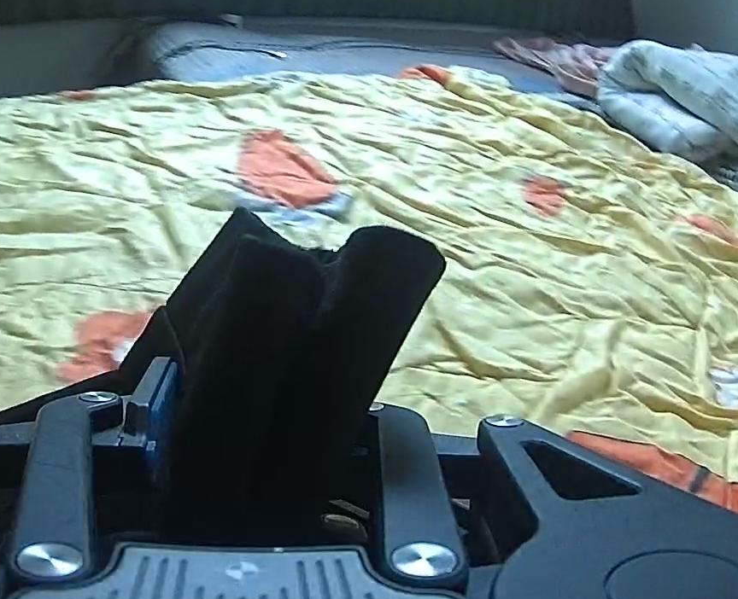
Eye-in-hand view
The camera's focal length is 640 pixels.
### The spot at column 349, row 148 is how far from the camera? [inches]
around 25.7 in

### does the spot at column 459, row 277 sit closer to the lens than the crumpled pale blanket located at column 701, row 107 does
Reply YES or NO.
YES

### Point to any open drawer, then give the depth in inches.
not in frame

